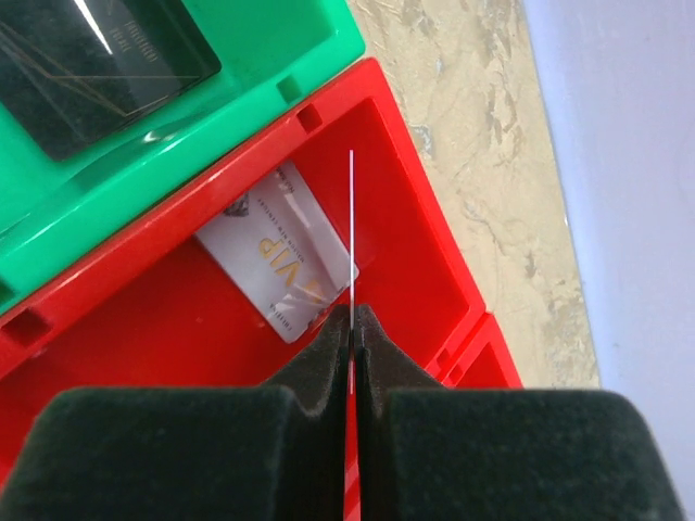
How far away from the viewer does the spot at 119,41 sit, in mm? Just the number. 152
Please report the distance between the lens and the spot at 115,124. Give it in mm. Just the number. 154
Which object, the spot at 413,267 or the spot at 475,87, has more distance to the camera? spot at 475,87
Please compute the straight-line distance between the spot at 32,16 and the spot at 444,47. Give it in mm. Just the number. 217
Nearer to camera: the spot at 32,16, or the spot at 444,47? spot at 32,16
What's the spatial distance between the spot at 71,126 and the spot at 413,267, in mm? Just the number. 141
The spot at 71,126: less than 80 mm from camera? no
